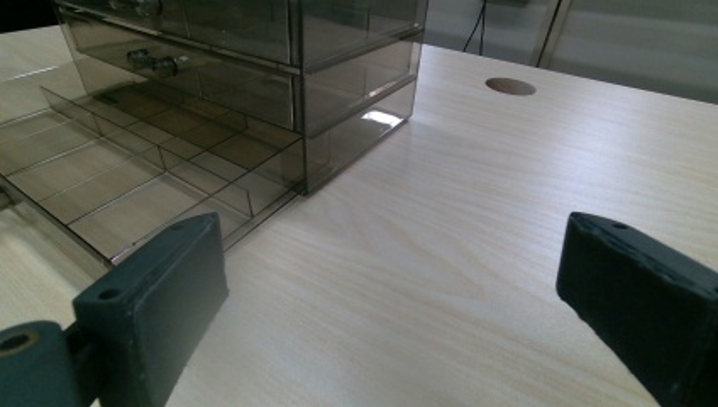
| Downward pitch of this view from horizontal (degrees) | 39 deg |
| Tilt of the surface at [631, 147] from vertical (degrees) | 90 deg |
